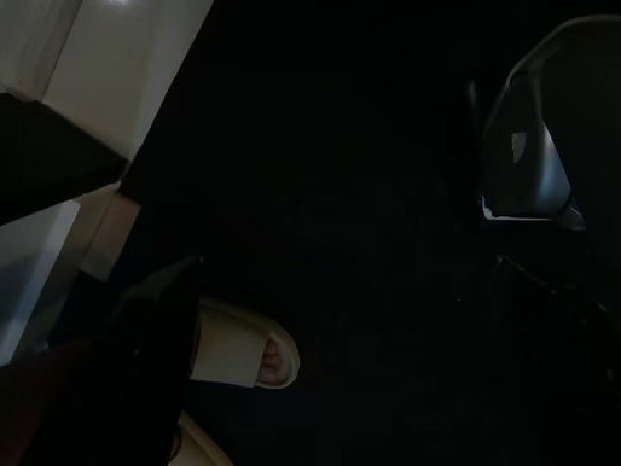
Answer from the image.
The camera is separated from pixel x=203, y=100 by 57.1 cm.
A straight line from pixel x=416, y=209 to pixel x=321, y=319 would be 17.7 cm long.
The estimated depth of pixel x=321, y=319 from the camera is 61.2 cm.
